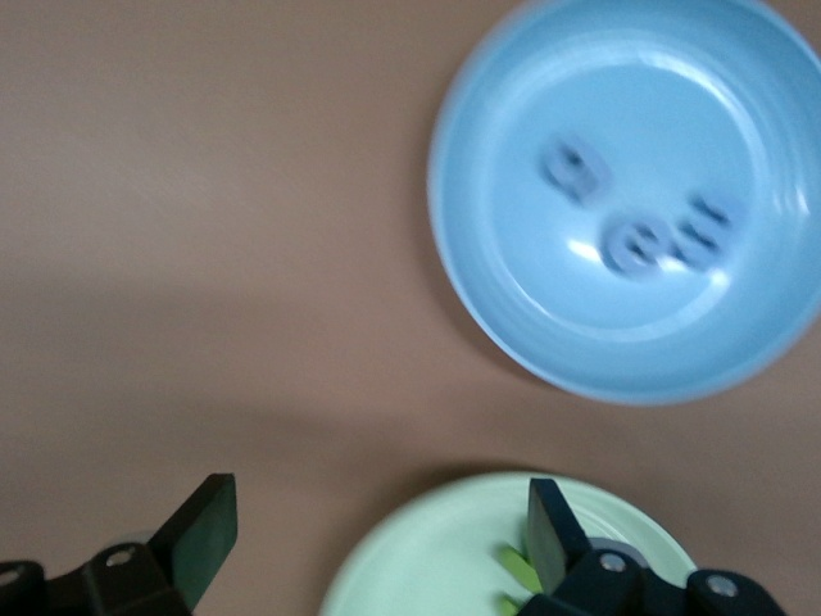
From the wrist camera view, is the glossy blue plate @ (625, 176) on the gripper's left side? Nope
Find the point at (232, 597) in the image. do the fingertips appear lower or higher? Higher
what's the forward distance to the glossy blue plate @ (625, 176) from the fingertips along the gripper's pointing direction About 9.9 cm
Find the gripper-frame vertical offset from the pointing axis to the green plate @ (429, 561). 7.3 cm down
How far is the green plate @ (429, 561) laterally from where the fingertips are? 1.8 cm to the right
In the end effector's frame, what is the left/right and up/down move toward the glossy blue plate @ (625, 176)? 11.8 cm to the right, 12.4 cm up
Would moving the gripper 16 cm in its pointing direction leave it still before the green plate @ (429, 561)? Nope
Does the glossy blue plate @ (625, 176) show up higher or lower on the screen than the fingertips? Higher
